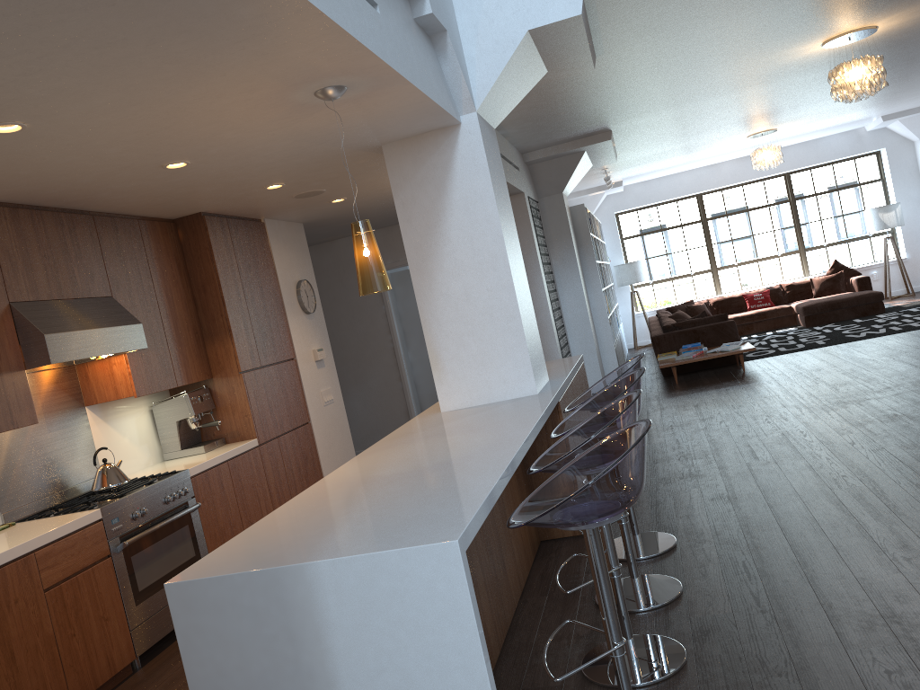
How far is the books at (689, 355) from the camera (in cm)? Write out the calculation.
Opposite edges: (676, 357), (705, 354)
Physical size ≈ 35.2 cm
Size in the image = √((705 - 676)² + (357 - 354)²) = 29 px
Focal length ≈ 800 px
Depth = focal length · physical size / size in the image = 800 · 35.2 / 29 = 971.0 cm
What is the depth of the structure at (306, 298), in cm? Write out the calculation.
Opposite edges: (302, 279), (311, 314)
Physical size ≈ 30.8 cm
Size in the image = √((311 - 302)² + (314 - 279)²) = 36 px
Depth = focal length · physical size / size in the image = 800 · 30.8 / 36 = 684.4 cm
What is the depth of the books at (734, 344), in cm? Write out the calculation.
Opposite edges: (721, 346), (748, 341)
Physical size ≈ 33.6 cm
Size in the image = √((748 - 721)² + (346 - 341)²) = 27 px
Depth = focal length · physical size / size in the image = 800 · 33.6 / 27 = 995.6 cm
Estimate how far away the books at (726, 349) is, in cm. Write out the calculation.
Opposite edges: (707, 351), (742, 346)
Physical size ≈ 41.7 cm
Size in the image = √((742 - 707)² + (351 - 346)²) = 35 px
Depth = focal length · physical size / size in the image = 800 · 41.7 / 35 = 953.1 cm
